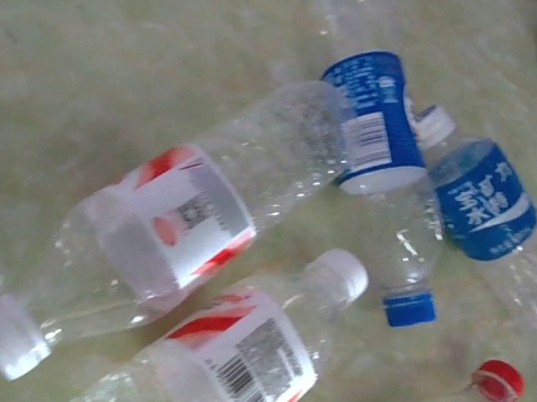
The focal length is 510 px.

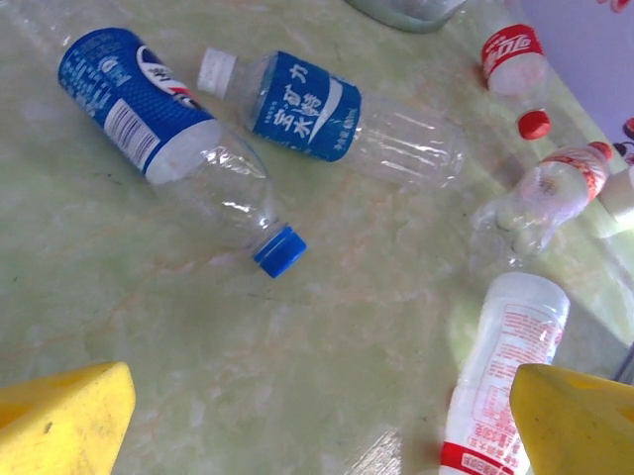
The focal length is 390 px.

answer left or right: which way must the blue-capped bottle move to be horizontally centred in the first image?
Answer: Left
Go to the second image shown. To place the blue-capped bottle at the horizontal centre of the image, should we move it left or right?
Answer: Right
